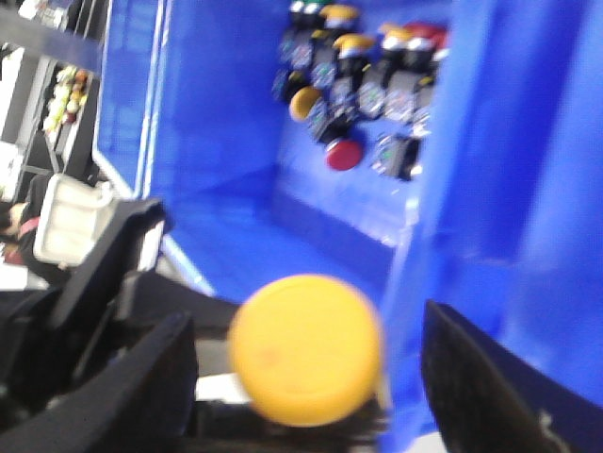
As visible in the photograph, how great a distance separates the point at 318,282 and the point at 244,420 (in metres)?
0.072

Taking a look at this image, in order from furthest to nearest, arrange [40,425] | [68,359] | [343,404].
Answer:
[68,359]
[343,404]
[40,425]

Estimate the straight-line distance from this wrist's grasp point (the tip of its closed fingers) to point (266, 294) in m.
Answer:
0.016

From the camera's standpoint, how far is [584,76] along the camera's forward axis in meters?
0.123

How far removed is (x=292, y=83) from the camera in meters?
0.536

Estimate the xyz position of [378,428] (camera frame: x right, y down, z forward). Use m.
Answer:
(0.020, 0.059, 0.130)

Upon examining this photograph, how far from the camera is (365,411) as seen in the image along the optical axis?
0.127 meters

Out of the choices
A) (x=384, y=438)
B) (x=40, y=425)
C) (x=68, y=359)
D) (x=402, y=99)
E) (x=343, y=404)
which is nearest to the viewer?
(x=40, y=425)

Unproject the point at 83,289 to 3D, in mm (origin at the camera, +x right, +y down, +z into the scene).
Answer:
(-68, 22, 142)

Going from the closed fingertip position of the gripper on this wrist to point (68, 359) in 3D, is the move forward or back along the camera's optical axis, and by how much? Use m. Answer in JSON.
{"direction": "forward", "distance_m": 0.022}

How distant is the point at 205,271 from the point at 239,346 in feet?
1.062

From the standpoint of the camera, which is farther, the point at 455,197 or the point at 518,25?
the point at 455,197

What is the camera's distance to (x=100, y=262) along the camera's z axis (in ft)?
0.489

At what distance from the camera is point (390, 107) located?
0.393 meters

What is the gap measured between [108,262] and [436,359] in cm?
10.8

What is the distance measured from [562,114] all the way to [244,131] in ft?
1.565

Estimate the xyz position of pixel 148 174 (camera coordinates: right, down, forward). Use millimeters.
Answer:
(-181, -49, 533)

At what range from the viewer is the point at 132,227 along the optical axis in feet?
0.558

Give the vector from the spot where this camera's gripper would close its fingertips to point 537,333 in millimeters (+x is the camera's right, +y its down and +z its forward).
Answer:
(64, 1, 12)

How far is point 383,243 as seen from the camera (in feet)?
1.377

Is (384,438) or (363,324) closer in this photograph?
(363,324)

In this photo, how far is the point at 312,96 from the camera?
50.2cm

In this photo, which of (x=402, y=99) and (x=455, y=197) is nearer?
(x=455, y=197)

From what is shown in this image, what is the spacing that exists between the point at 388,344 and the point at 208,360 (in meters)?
0.077

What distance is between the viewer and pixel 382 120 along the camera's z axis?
0.427 m

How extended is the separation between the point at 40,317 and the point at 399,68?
1.088 ft

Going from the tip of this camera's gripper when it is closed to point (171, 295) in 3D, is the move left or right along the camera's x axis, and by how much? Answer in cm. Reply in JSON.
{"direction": "left", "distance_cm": 4.3}
